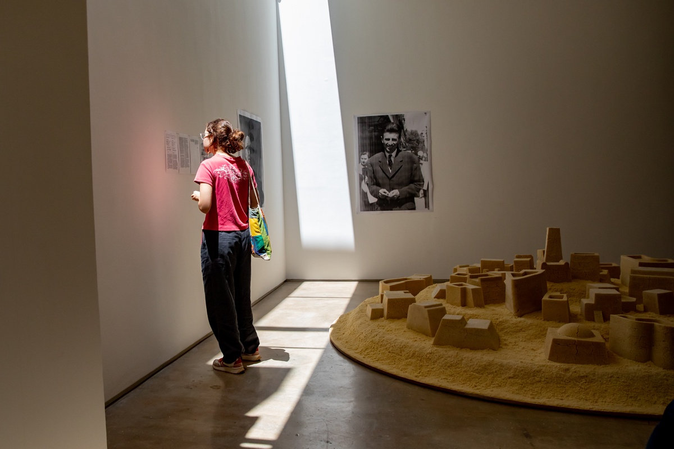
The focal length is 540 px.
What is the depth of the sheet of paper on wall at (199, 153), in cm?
547.7
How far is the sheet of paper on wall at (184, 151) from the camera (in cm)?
520.7
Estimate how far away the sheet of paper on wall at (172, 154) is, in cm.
494.5
